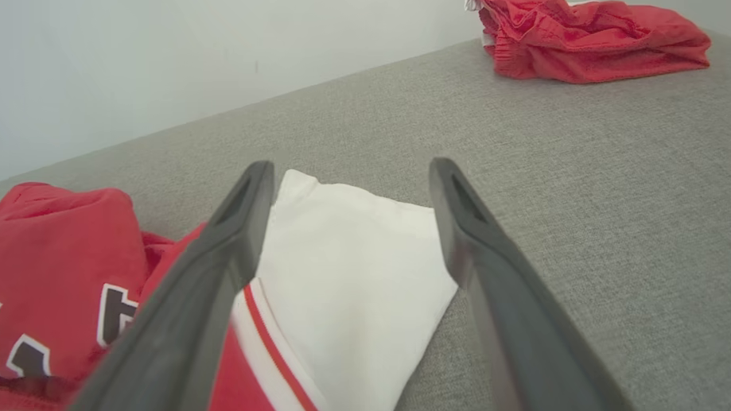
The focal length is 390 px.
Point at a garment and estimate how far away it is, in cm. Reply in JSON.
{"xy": [589, 42], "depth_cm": 27.6}
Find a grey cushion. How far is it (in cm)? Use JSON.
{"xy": [674, 185], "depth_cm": 20.0}
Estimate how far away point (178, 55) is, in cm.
58.0
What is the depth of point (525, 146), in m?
0.250
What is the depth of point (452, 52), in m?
0.427
